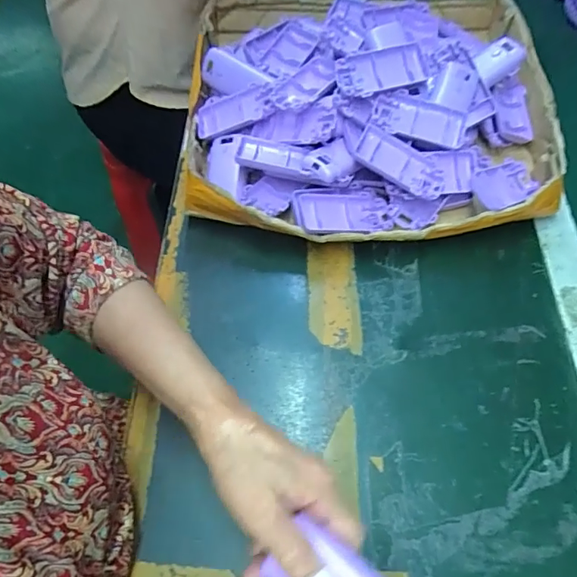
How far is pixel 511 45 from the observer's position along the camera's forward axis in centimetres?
53.5

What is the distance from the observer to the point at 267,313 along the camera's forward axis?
46.7 centimetres

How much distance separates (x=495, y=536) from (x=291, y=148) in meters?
0.40

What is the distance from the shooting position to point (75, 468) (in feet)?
0.89

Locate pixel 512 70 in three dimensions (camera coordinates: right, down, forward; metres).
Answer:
(0.256, -0.249, 0.537)

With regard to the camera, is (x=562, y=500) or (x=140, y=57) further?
(x=140, y=57)

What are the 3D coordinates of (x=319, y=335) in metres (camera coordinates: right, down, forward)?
(0.029, 0.045, 0.450)

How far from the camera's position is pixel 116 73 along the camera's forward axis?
2.702ft

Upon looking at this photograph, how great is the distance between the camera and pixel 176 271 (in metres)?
0.49

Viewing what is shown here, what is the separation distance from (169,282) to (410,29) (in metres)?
0.43

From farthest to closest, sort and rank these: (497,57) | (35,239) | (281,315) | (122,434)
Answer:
1. (497,57)
2. (281,315)
3. (122,434)
4. (35,239)

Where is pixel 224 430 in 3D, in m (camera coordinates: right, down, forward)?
(-0.039, 0.087, 0.287)

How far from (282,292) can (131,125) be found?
58.2 cm

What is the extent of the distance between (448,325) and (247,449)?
252mm

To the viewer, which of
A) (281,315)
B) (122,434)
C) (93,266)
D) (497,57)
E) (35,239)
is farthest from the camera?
(497,57)

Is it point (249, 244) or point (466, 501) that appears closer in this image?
point (466, 501)

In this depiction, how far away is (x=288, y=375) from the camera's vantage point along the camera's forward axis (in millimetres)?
428

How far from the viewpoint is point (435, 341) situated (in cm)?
44.2

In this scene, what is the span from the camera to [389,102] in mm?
497

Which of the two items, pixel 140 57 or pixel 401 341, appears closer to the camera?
pixel 401 341

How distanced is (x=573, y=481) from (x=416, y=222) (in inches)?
10.55

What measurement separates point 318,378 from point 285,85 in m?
0.32

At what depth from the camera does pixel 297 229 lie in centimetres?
46.2
